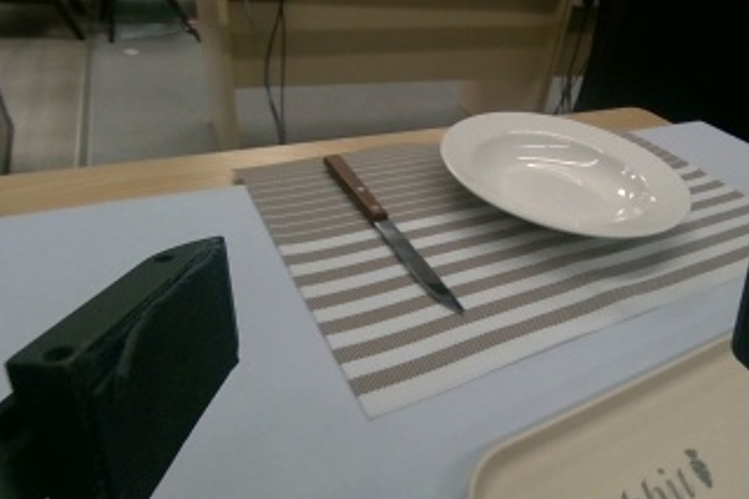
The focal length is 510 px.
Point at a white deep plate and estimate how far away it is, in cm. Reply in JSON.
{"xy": [565, 172], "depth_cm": 48.9}
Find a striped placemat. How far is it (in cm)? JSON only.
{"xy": [497, 291], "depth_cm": 34.3}
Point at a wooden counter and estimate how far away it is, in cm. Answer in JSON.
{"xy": [403, 45], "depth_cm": 174.8}
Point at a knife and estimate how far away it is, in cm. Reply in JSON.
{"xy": [392, 233], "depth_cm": 37.7}
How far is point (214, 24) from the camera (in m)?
1.45
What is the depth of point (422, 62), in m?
1.82
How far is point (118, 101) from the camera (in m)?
2.10
